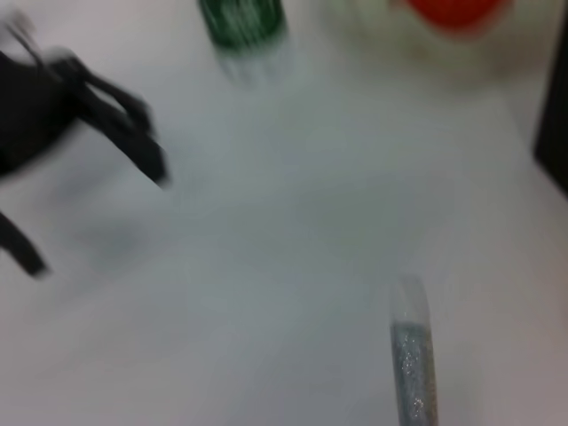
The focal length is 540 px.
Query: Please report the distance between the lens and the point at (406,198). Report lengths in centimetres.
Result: 31.9
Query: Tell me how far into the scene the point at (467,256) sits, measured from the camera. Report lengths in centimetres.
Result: 29.4
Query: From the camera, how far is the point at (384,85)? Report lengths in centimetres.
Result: 36.8
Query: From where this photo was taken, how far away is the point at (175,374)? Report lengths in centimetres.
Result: 28.4
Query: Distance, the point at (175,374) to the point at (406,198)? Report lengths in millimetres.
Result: 164
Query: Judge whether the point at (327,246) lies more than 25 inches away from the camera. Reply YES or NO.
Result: NO
